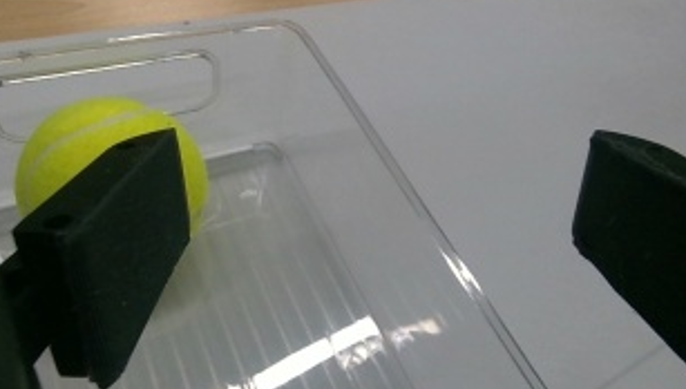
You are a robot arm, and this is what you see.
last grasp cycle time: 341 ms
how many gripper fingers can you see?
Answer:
Two fingers
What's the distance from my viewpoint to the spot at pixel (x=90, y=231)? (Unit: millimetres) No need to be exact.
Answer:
68
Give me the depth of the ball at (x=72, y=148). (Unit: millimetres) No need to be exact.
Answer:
163
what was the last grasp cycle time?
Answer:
The last grasp cycle took 341 ms.
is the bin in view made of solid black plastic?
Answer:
No, the bin is clear, see-through plastic.
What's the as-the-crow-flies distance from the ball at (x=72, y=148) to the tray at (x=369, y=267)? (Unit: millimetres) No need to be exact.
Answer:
126
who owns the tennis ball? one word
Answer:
Unknown
